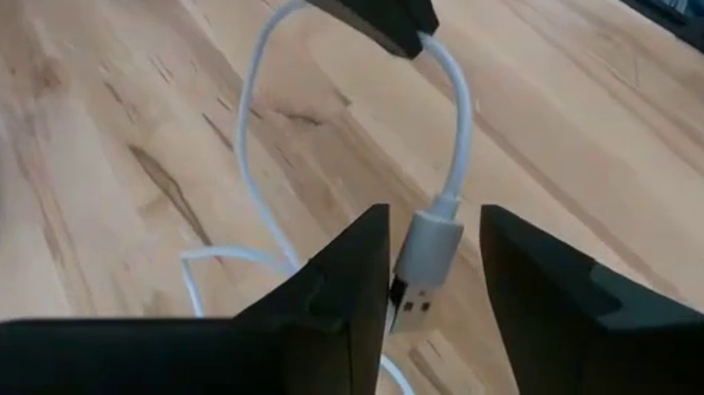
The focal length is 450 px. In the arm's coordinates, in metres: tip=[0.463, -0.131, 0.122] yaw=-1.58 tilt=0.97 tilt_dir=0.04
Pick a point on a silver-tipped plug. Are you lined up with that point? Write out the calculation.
Silver-tipped plug: pixel (420, 269)
Spot straight below the gripper: (432, 228)
Error right in the image ≈ -0.003 m
Error up in the image ≈ -0.009 m
Image right, in the arm's axes = (cos(yaw), sin(yaw)) = (cos(-1.58), sin(-1.58)) = (-0.009, -1.000)
Image up, in the arm's axes = (-sin(yaw), cos(yaw)) = (1.000, -0.009)
Move = error right × image right + error up × image up = -0.003 × (-0.009, -1.000) + (-0.009) × (1.000, -0.009) = (-0.009, 0.003) m
Target = tip + move = (0.463, -0.131) + (-0.009, 0.003) = (0.454, -0.128) m
Distance to move = √((-0.009)² + 0.003²) = 0.009 m
Lined up (within 0.02 m)? 0.009 < 0.02, so yes
